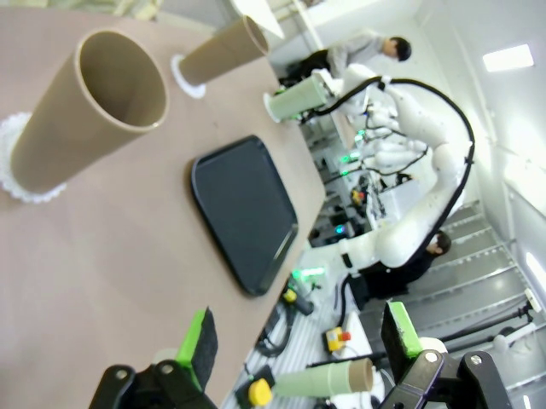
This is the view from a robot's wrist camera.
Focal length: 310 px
- Tell which is farther away: the surface at (347, 119) or the surface at (280, 150).
- the surface at (347, 119)
- How far is it from the surface at (496, 60) over to the surface at (106, 131)? Answer in centimeters. No need to be exact.
- 372 cm
- How far from the camera would you say the surface at (396, 31) is? Answer in centimeters. No need to be exact.
- 401 cm
